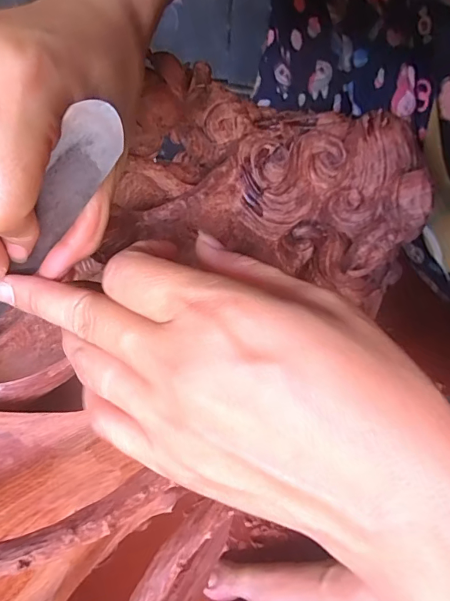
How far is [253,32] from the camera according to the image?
73.2cm

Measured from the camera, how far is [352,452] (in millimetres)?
128

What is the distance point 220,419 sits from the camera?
0.128m

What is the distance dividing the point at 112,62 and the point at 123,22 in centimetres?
2.3

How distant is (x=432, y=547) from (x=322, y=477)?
0.030 metres

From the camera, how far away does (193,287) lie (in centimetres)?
13.4

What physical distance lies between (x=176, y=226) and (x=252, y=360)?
0.158 meters

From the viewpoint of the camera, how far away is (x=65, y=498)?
175mm

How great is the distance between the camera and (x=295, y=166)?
0.318 meters

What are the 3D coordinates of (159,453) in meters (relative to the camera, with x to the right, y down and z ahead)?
(-0.025, 0.051, 0.143)

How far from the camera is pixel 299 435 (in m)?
0.128

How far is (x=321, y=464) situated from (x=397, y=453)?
19 millimetres

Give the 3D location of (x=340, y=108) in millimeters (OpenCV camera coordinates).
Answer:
(104, -193, 474)

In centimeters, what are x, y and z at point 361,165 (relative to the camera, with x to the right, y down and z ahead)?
(8.4, -9.2, 32.5)

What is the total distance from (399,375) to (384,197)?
0.217 metres

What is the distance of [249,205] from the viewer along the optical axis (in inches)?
11.62

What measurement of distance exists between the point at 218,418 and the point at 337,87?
43.1 centimetres

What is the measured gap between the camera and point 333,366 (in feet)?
0.423
